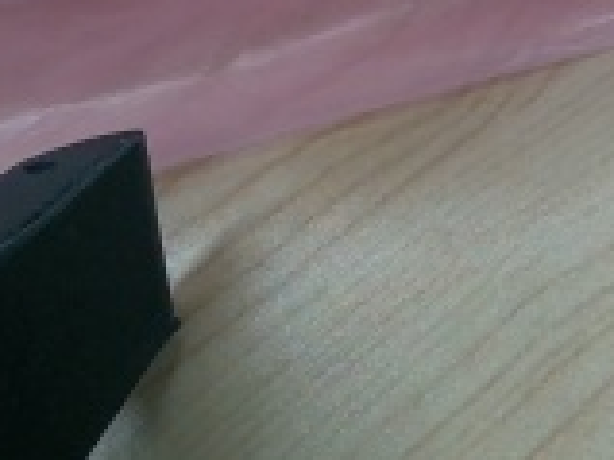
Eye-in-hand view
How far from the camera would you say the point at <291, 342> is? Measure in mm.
roughly 100mm
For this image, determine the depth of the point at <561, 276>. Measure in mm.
roughly 95mm
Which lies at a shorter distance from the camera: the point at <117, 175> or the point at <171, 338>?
the point at <117, 175>
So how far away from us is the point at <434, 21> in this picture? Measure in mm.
roughly 111mm
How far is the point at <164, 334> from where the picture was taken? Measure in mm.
roughly 98mm
